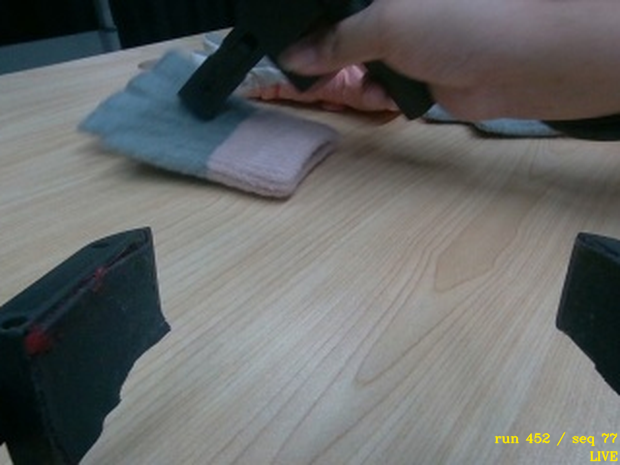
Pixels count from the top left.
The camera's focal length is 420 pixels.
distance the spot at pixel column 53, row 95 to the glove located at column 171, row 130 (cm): 19.2
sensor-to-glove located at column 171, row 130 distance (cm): 26.2
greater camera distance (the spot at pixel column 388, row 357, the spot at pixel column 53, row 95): spot at pixel column 53, row 95
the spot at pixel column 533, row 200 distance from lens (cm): 24.0
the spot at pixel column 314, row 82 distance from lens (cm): 24.3
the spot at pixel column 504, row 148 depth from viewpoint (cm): 29.4
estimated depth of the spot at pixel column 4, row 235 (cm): 21.4
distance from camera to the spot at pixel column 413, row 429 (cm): 13.2
